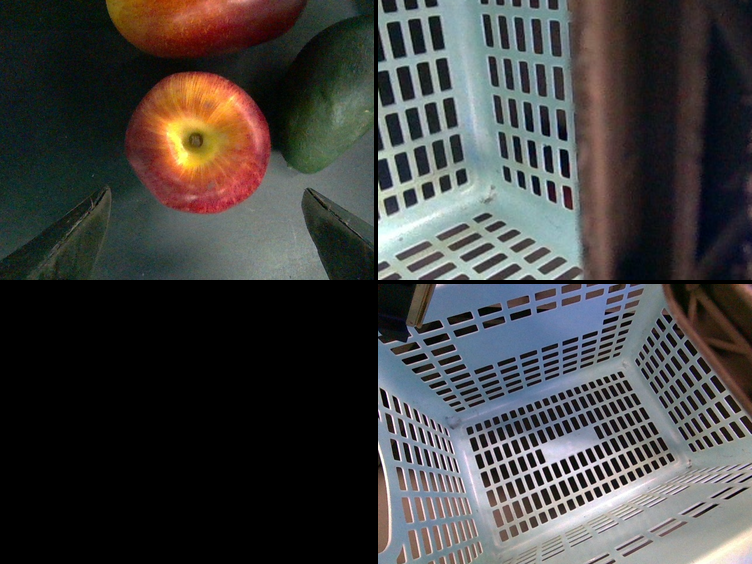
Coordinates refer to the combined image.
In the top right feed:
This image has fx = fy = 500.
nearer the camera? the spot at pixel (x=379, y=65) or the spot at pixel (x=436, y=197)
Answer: The spot at pixel (x=379, y=65)
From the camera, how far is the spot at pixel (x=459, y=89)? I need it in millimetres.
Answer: 350 mm
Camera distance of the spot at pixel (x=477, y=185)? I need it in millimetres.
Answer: 378 mm
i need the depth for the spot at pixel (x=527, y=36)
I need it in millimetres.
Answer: 306 mm
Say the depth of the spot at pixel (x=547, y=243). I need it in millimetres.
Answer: 330 mm
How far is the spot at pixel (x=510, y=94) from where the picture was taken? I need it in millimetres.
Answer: 334 mm
